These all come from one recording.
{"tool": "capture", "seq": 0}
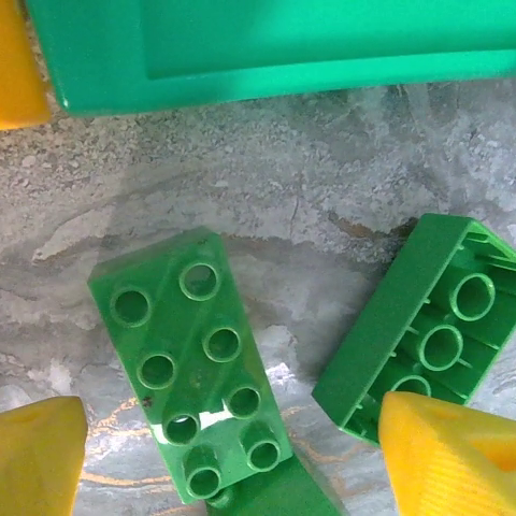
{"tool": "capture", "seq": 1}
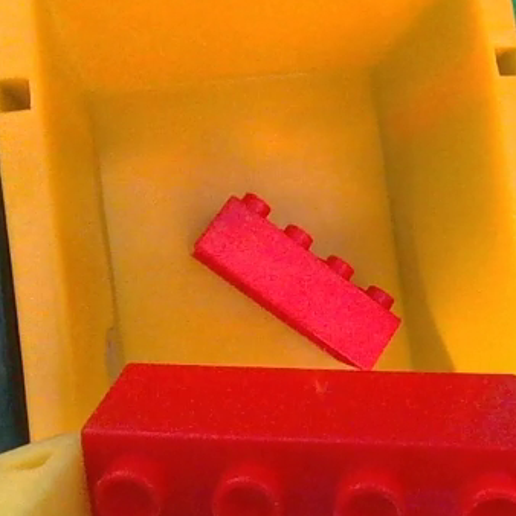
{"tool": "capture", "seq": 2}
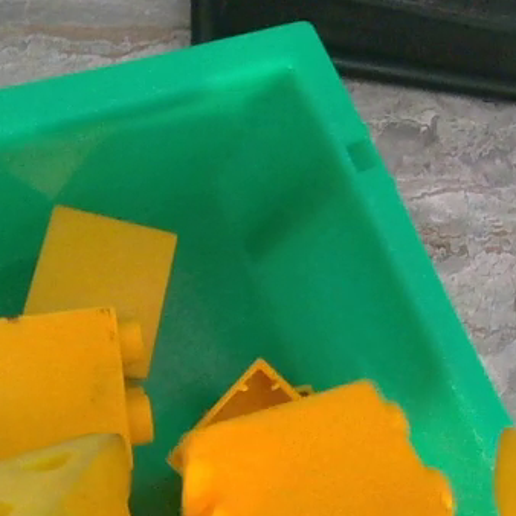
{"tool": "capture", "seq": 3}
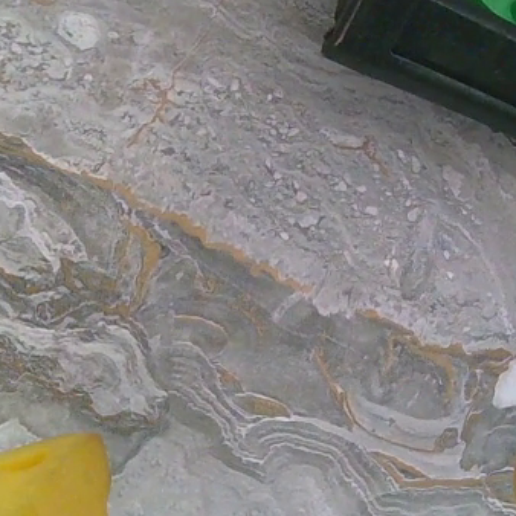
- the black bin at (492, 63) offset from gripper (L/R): right 5.2cm
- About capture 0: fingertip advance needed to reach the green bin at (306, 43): 1.5cm
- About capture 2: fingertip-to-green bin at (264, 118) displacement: left 1.1cm, then up 3.6cm, then forward 7.4cm
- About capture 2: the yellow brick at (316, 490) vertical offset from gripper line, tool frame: down 0.9cm
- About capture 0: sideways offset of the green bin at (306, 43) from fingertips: right 1.3cm
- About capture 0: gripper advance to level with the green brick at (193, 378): 0.9cm
